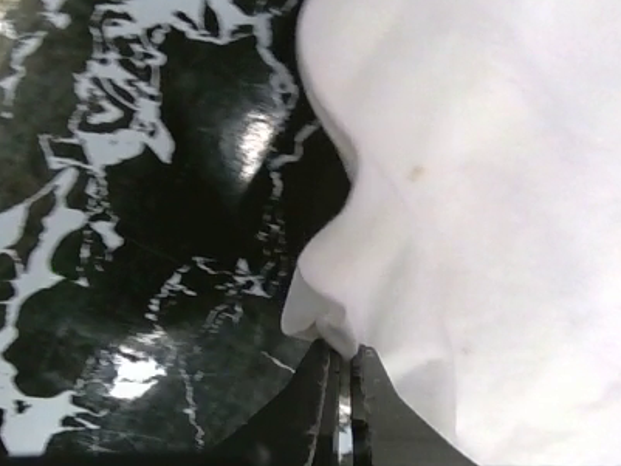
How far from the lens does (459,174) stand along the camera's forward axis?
0.565 feet

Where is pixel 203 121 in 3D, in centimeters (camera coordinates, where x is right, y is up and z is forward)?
(-2.6, 2.7, 15.1)

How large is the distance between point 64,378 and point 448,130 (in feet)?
0.403

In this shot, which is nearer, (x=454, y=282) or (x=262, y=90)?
(x=262, y=90)

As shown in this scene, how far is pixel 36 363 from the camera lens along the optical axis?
157 mm

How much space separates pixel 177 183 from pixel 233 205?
0.049 ft

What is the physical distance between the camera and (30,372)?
0.518ft

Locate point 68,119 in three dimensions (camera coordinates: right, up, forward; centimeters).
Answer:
(-5.4, 2.5, 14.3)

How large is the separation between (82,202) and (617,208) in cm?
15.9

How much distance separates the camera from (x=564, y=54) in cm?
17.0

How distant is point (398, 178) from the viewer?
0.552 feet

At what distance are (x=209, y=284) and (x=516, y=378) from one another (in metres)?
0.110

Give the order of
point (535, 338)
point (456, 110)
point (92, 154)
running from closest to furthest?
1. point (92, 154)
2. point (456, 110)
3. point (535, 338)

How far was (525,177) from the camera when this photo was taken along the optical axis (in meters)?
0.178

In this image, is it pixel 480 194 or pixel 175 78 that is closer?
pixel 175 78

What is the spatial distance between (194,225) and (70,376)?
0.171 ft

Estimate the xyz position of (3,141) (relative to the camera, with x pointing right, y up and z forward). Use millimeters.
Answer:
(-68, 20, 141)

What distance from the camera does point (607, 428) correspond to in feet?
0.715

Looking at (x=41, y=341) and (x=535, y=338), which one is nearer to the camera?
(x=41, y=341)

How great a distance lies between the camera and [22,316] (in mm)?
153

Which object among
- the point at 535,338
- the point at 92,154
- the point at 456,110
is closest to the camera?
the point at 92,154

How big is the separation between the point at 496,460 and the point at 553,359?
5.55 inches

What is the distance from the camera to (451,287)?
0.183m
